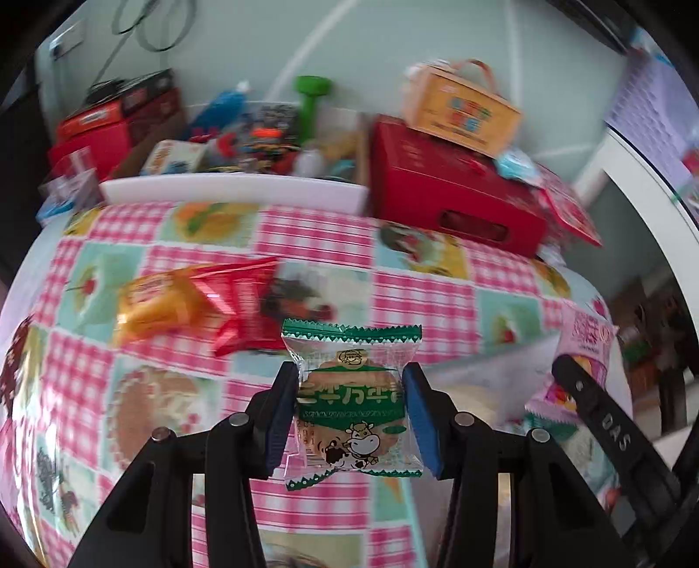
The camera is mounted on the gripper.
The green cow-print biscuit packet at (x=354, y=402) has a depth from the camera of 10 centimeters.
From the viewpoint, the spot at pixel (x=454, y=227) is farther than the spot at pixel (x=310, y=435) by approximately 30 centimeters.
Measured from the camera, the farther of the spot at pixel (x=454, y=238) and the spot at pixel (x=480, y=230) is the spot at pixel (x=480, y=230).
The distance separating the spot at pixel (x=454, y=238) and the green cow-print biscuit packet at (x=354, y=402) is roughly 30 centimeters.
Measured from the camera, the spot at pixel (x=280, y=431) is 8 centimeters away.
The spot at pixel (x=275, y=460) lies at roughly 7 centimeters from the camera.
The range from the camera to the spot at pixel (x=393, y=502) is 18 centimeters.
